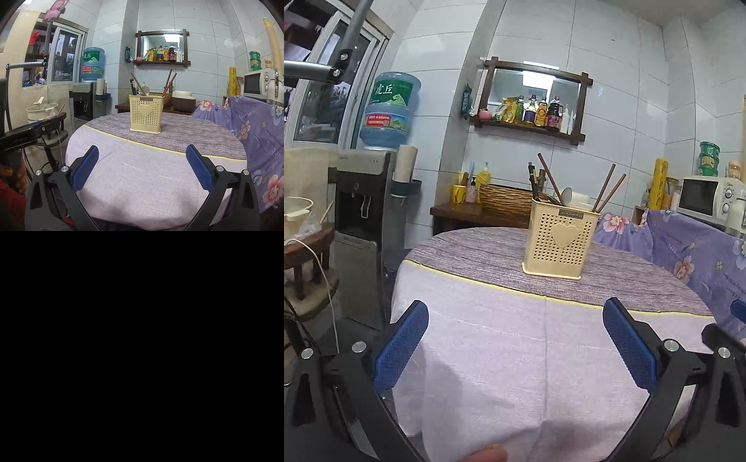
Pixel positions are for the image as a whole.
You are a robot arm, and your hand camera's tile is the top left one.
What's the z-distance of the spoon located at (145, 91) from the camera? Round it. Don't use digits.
forty-five centimetres
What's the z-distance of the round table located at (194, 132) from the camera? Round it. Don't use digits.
forty-seven centimetres
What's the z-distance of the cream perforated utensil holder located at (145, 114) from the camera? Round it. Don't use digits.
forty-four centimetres
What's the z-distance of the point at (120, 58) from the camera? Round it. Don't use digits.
one hundred eleven centimetres
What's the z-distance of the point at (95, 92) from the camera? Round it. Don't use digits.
one hundred three centimetres
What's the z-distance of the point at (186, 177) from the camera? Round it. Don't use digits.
twenty centimetres
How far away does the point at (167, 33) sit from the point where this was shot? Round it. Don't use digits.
one hundred eighteen centimetres
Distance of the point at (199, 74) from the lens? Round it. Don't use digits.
one hundred twenty-one centimetres
